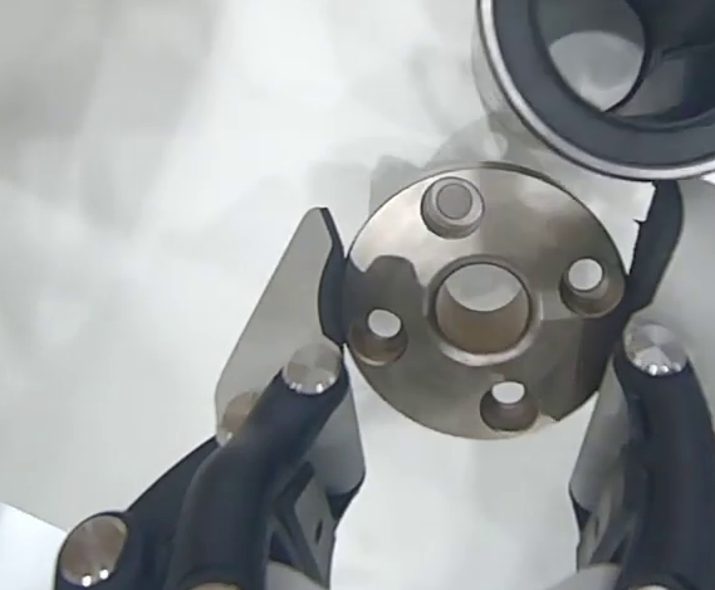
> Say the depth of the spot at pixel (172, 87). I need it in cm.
I'd say 16.2 centimetres.
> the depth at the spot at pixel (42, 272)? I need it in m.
Looks like 0.185 metres.
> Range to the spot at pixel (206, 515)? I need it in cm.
The depth is 7.9 centimetres.
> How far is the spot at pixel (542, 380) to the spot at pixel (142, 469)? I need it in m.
Looks like 0.136 metres.
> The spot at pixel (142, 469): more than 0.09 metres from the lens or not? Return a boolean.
true
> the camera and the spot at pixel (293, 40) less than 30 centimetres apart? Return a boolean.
true
